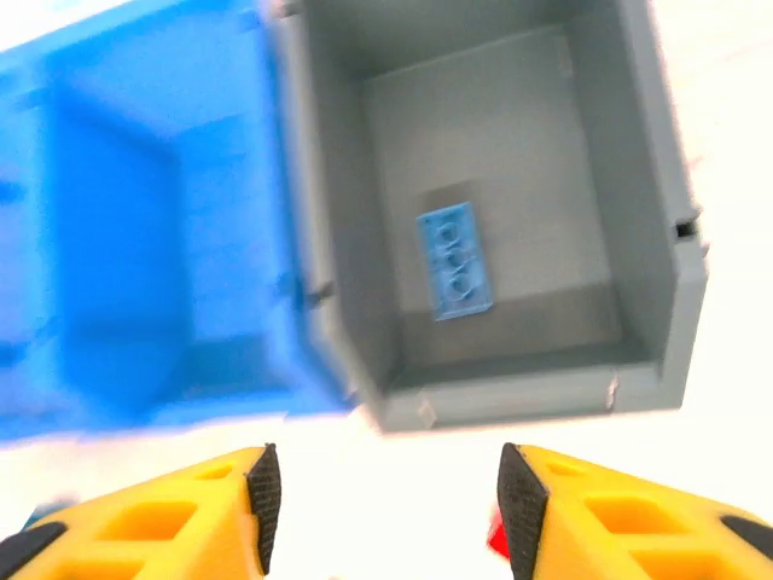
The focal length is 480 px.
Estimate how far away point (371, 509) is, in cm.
31.2
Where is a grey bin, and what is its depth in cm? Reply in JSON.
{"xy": [524, 109], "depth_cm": 30.1}
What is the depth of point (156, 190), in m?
0.353
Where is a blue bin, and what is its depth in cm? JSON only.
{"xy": [153, 305], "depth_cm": 33.1}
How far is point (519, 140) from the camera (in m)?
0.301
